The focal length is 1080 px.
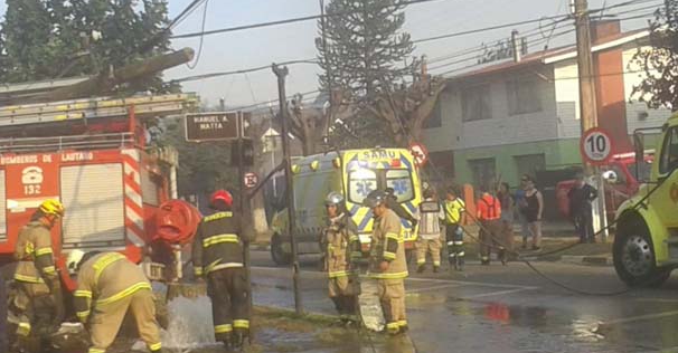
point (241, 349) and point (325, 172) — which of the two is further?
point (325, 172)

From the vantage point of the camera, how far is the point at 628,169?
30705 millimetres

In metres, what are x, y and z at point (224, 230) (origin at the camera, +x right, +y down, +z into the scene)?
(-1.16, 0.55, 10.99)

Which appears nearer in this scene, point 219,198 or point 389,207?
point 219,198

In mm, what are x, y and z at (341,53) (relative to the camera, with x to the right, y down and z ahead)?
(145, -6397, 55825)

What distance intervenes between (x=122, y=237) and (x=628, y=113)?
33602mm

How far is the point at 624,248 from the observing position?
15.6 m

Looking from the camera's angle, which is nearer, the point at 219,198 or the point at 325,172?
the point at 219,198

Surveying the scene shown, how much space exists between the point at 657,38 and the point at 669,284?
1671 centimetres

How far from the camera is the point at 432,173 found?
42687 mm

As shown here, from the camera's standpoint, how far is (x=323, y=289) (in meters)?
18.2

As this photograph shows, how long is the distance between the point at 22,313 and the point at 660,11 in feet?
73.9

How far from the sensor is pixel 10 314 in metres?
11.4

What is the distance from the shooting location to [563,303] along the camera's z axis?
14183 millimetres

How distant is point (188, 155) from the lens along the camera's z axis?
152ft

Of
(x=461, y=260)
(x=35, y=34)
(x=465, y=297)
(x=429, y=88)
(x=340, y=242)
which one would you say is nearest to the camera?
(x=340, y=242)

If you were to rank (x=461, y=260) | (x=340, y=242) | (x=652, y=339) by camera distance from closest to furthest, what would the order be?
(x=652, y=339) < (x=340, y=242) < (x=461, y=260)

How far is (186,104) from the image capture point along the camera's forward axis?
13.5 meters

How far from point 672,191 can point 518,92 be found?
1105 inches

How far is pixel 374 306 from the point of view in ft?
49.3

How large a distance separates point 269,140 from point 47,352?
45.8 m

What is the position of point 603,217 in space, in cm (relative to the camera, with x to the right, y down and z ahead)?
(565, 87, 2300)

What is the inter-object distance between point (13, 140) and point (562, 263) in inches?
475
